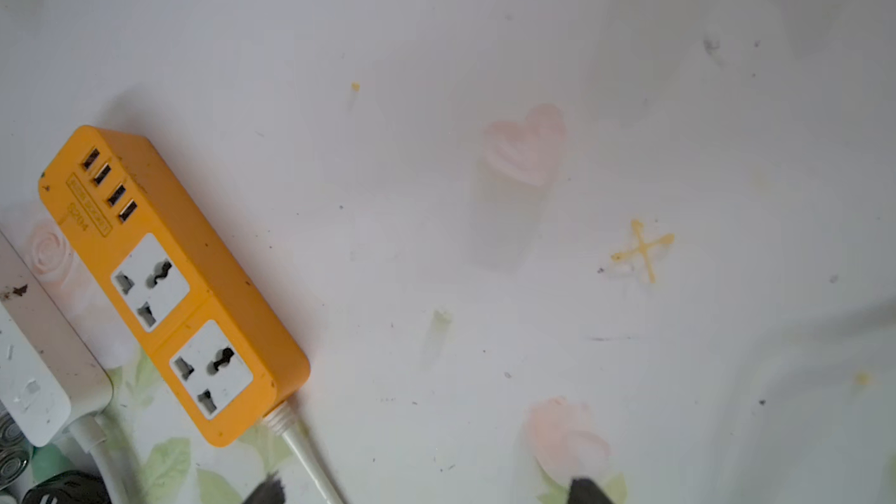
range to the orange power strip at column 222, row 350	8.1 inches.
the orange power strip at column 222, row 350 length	6.4 inches.
